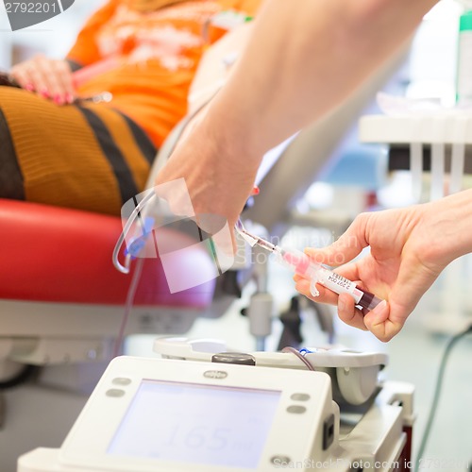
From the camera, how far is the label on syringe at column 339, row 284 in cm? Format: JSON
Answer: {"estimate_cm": 93.7}
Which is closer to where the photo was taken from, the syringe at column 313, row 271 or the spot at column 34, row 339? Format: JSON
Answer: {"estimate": "syringe at column 313, row 271"}
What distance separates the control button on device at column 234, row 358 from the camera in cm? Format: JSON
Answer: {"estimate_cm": 92.9}
